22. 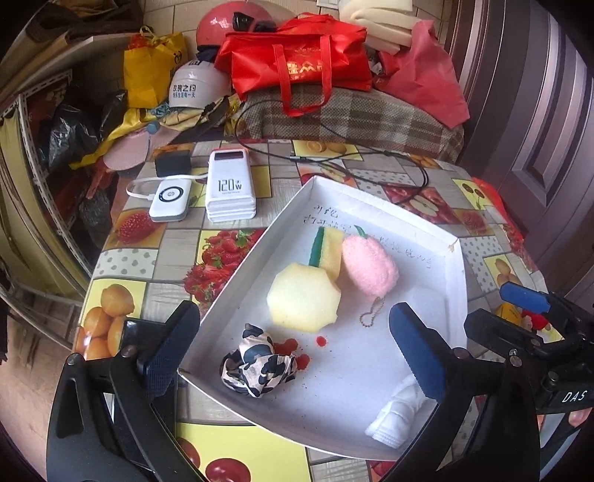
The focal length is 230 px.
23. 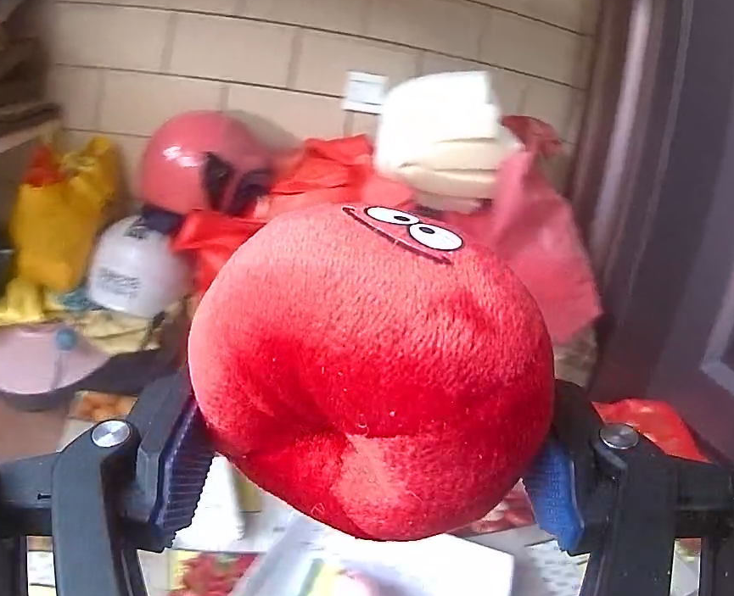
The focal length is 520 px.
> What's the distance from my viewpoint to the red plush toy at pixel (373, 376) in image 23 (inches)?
2.7
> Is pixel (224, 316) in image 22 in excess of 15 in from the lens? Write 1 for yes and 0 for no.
0
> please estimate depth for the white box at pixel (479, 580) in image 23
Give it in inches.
21.1
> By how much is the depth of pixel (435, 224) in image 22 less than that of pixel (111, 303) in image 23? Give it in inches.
19.8
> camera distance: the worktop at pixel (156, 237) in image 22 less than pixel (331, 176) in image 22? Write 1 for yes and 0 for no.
1
